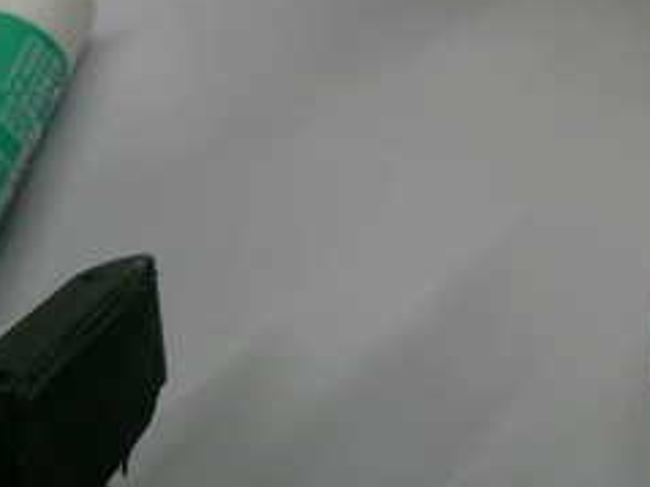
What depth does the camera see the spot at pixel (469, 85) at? ~179 mm
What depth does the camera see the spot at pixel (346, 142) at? ~164 mm
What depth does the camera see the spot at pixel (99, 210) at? ~147 mm
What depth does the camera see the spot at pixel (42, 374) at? ~63 mm
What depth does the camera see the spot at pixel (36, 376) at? ~62 mm
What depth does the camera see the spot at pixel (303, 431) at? ~121 mm
